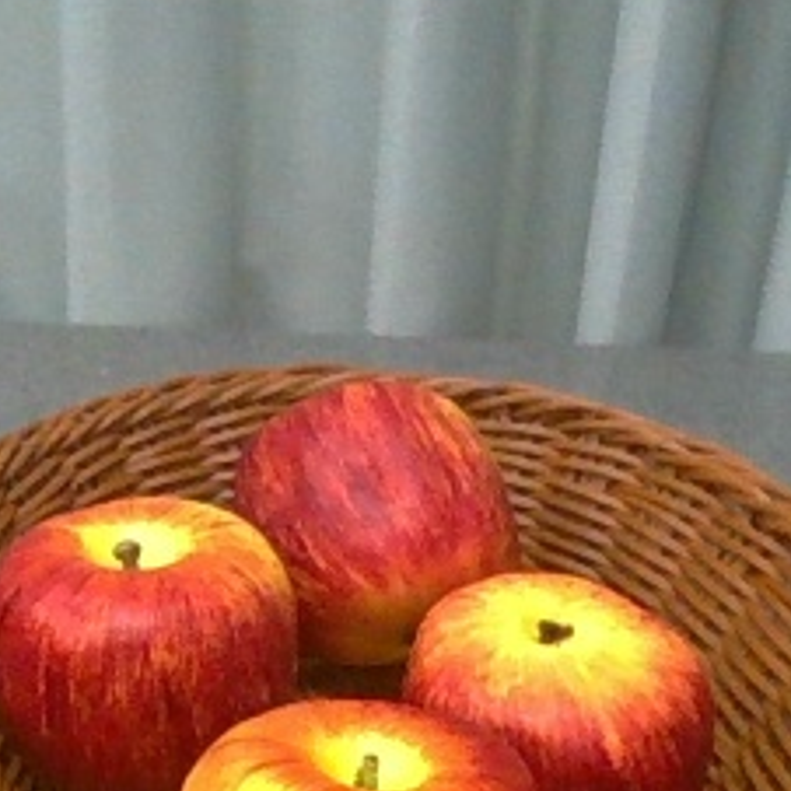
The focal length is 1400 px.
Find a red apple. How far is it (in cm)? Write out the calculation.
Position in the image: (138, 621)
Edges: (18, 748), (247, 526)
Size in the image = √((247 - 18)² + (748 - 526)²) = 319 px
Real size ≈ 7.0 cm
Depth = focal length × real size / size in the image = 1400 × 7.0 / 319 = 30.7 cm
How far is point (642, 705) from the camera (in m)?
0.275
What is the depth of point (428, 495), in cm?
33.8
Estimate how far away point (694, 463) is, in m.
0.376
